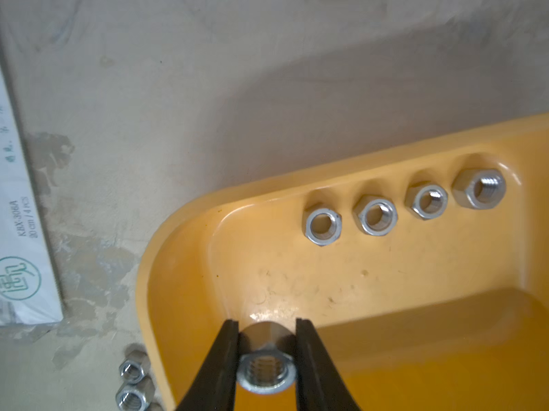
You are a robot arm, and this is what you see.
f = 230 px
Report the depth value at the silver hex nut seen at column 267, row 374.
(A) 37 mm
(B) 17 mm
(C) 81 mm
C
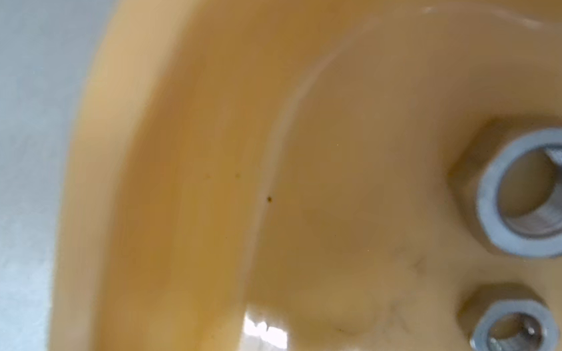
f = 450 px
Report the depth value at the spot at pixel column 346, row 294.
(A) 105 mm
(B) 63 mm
A
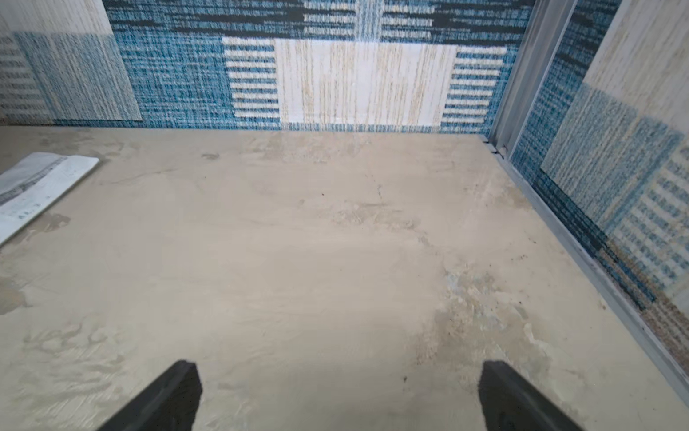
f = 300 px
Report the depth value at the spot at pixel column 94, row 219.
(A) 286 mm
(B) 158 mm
A
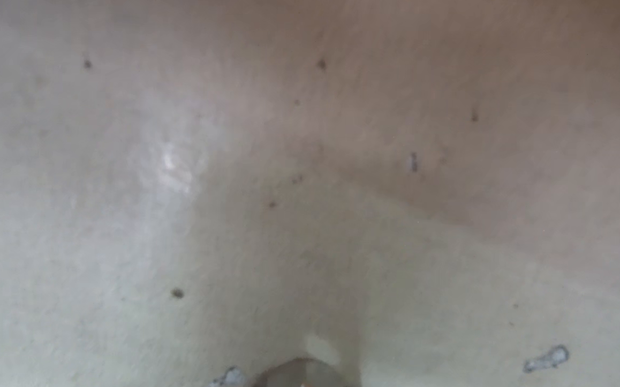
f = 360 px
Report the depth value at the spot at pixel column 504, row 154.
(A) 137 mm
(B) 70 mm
B
